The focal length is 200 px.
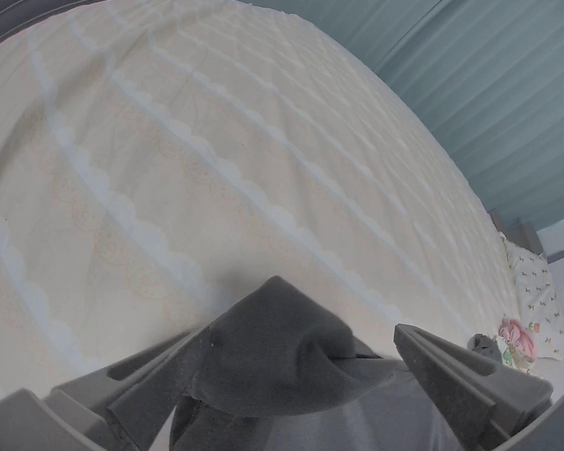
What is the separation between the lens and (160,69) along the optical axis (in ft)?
0.559

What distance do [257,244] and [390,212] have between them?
0.186m

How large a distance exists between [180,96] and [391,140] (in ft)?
1.248

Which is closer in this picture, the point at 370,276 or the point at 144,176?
the point at 144,176

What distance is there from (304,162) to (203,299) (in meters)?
0.156

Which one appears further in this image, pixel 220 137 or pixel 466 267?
pixel 466 267

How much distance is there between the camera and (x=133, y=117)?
0.444 feet

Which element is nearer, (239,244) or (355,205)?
(239,244)

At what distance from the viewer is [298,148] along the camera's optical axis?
0.672 ft

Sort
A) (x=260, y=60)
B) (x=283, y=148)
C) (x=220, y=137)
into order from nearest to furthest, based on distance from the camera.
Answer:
(x=220, y=137), (x=283, y=148), (x=260, y=60)

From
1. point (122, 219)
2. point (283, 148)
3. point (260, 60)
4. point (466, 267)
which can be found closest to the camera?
point (122, 219)

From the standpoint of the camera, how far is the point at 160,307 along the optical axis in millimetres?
97

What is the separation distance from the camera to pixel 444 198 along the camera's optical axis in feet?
1.278

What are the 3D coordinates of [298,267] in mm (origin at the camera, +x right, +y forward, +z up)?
(12, 145, -31)

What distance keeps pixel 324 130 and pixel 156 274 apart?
0.807 ft

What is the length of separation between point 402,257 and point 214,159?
222 millimetres

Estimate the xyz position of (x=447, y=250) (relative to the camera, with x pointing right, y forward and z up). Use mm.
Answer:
(290, 283, -43)

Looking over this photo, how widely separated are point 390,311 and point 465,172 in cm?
141.4

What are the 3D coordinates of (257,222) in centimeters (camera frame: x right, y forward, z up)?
(-1.8, 14.7, 0.2)

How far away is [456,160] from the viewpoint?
964 mm

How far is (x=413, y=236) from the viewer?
241 millimetres

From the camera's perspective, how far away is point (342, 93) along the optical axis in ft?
1.159

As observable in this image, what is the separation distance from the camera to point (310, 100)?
0.886 feet
